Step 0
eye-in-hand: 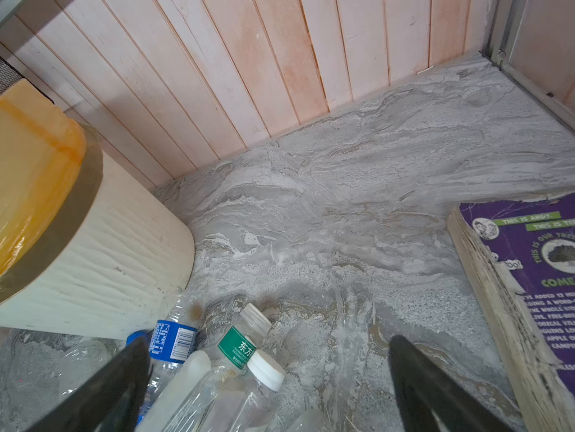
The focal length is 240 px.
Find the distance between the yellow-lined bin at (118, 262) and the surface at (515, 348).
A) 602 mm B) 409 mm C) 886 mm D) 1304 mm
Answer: B)
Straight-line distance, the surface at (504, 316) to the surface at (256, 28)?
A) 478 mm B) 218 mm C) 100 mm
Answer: A)
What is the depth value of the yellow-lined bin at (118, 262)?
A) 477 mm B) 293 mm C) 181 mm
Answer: B)
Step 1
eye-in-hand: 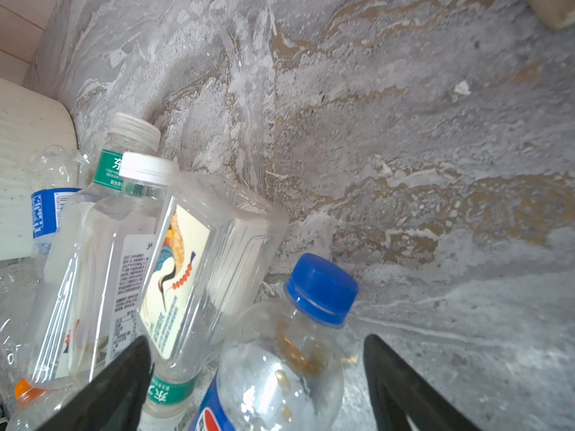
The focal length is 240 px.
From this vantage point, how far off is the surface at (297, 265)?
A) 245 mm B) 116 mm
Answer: B)
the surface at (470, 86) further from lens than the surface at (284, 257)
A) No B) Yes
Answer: A)
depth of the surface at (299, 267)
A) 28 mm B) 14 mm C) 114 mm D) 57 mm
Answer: C)
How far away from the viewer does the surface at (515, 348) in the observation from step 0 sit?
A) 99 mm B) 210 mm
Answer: B)
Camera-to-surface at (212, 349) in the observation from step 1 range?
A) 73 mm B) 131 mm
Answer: B)
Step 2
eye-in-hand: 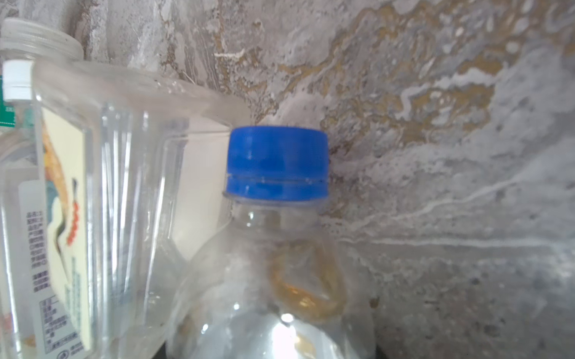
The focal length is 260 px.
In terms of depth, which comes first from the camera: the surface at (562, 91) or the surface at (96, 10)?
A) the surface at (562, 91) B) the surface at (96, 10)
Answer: A)
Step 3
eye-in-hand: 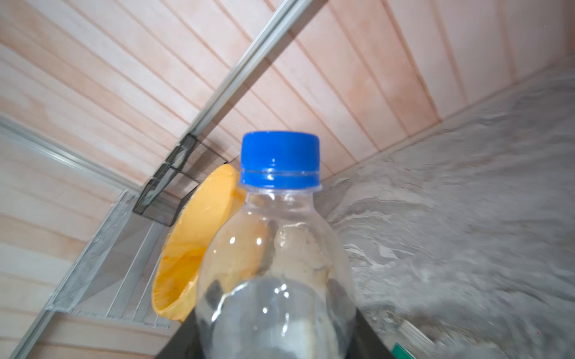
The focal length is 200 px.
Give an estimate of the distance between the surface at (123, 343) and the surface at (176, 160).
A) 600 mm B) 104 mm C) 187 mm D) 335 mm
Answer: A)
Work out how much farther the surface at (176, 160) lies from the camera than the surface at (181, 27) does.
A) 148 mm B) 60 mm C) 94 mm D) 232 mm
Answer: C)
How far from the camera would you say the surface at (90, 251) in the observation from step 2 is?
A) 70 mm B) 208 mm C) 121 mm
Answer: A)
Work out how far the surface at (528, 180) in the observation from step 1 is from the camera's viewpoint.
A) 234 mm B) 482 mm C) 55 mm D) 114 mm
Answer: D)
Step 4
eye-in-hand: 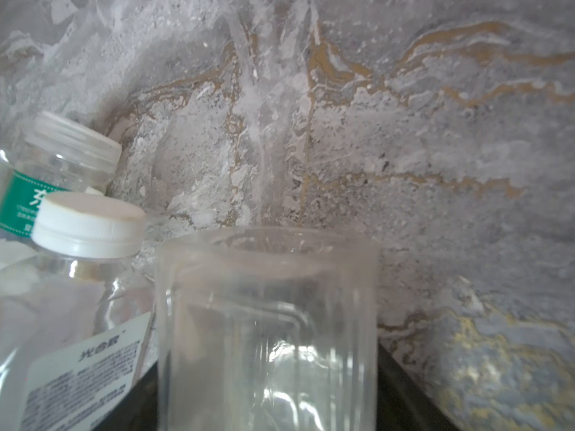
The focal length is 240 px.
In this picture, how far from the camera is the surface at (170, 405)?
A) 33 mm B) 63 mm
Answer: B)
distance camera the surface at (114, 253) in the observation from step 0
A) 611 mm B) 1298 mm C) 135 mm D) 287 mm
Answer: D)
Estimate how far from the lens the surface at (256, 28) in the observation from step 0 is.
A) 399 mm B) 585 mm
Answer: A)
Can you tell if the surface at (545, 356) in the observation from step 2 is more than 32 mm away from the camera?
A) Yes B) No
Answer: A)
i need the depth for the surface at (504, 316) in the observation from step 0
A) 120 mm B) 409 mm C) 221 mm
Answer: C)
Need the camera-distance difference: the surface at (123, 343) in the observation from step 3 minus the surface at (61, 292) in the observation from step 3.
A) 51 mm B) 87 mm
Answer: B)
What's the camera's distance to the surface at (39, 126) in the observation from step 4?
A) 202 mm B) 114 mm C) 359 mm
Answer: B)
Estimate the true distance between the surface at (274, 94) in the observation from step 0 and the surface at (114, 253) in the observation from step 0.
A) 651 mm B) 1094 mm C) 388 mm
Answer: C)
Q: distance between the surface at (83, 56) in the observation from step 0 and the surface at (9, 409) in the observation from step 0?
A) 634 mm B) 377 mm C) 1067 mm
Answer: A)
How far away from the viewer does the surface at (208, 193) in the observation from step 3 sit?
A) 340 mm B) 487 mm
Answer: B)
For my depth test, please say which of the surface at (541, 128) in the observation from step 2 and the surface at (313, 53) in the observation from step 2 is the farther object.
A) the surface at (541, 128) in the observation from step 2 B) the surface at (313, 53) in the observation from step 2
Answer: B)
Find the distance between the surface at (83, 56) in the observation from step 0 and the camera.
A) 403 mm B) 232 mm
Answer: A)
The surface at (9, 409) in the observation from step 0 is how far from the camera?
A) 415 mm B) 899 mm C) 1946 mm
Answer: A)
